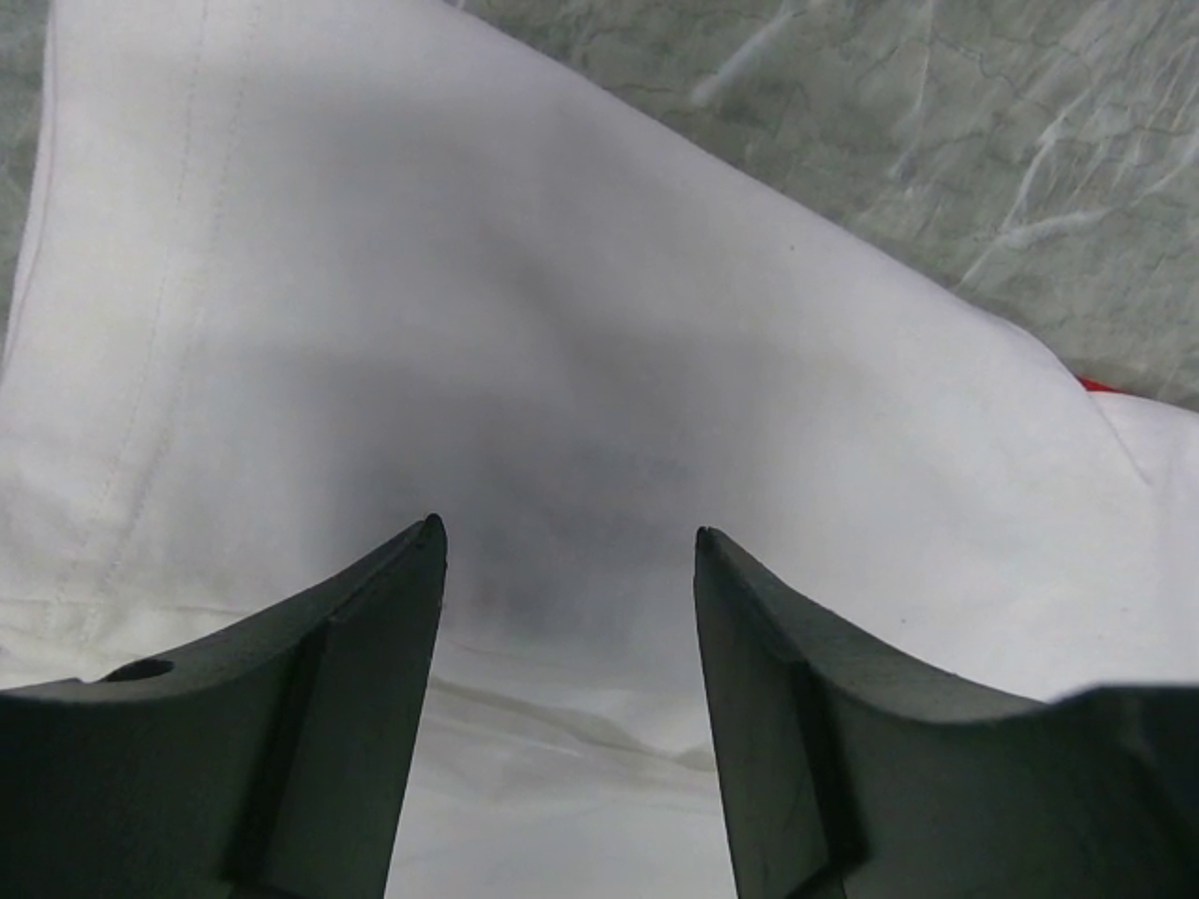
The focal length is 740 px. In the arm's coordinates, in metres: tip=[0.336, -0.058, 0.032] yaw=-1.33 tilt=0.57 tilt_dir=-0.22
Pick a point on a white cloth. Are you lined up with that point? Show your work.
White cloth: pixel (364, 272)
Spot straight below the gripper: (546, 498)
Error right in the picture ≈ -0.034 m
Error up in the picture ≈ 0.053 m
Picture right, in the arm's axes = (cos(yaw), sin(yaw)) = (cos(-1.33), sin(-1.33)) = (0.238, -0.971)
Picture up, in the arm's axes = (-sin(yaw), cos(yaw)) = (0.971, 0.238)
Move = error right × picture right + error up × picture up = -0.034 × (0.238, -0.971) + 0.053 × (0.971, 0.238) = (0.043, 0.046) m
New position = tip + move = (0.336, -0.058) + (0.043, 0.046) = (0.379, -0.012) m
Distance to move = √(0.043² + 0.046²) = 0.063 m
Lined up (within 0.02 m)? 0.063 ≥ 0.02, so no
